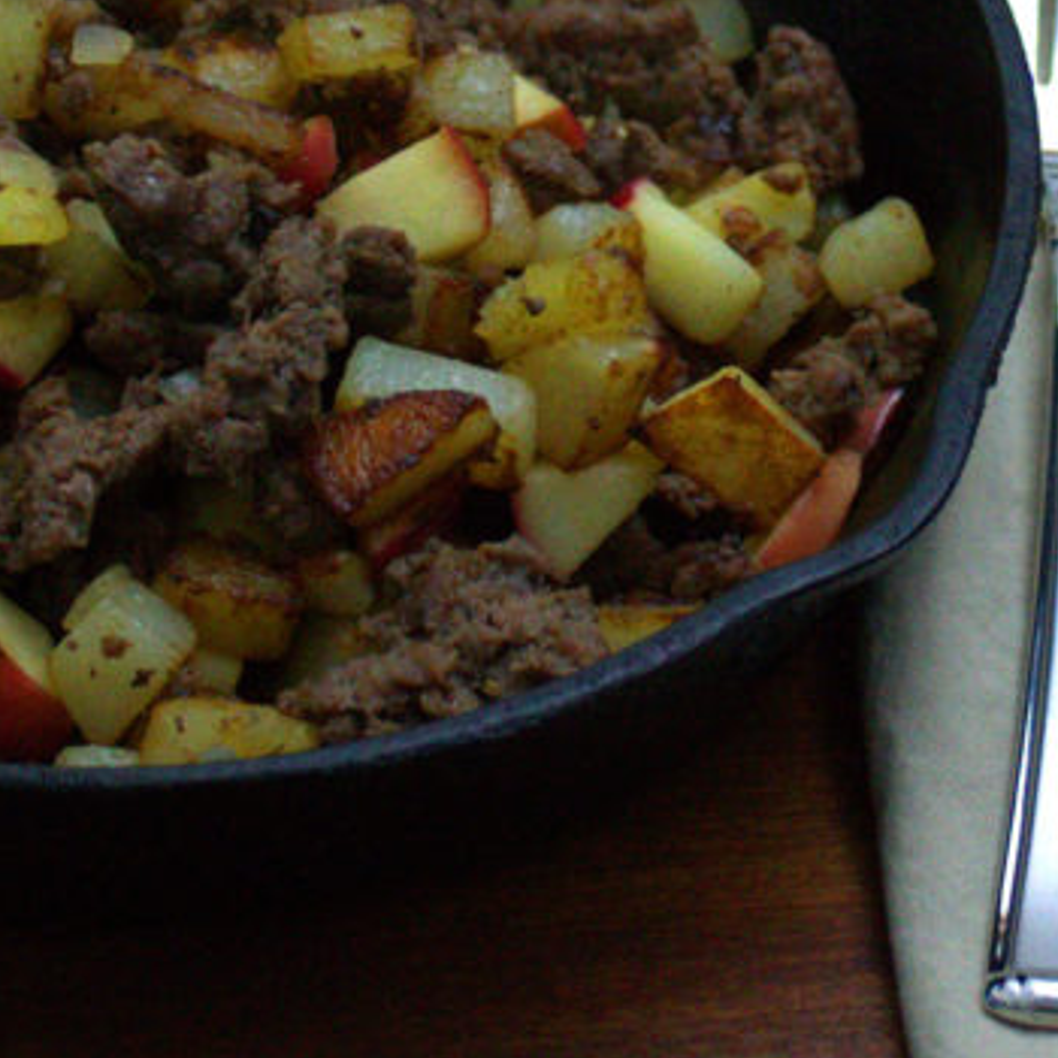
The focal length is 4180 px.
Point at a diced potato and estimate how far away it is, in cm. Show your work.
Position in the image: (467, 382)
Opposite edges: (349, 349), (533, 442)
Apparent size = √((533 − 349)² + (442 − 349)²) = 206 px
Actual size ≈ 2.4 cm
Distance from the camera = focal length × actual size / apparent size = 4180 × 2.4 / 206 = 48.7 cm
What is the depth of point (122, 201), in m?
0.484
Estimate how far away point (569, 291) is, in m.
0.492
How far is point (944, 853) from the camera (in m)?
0.483
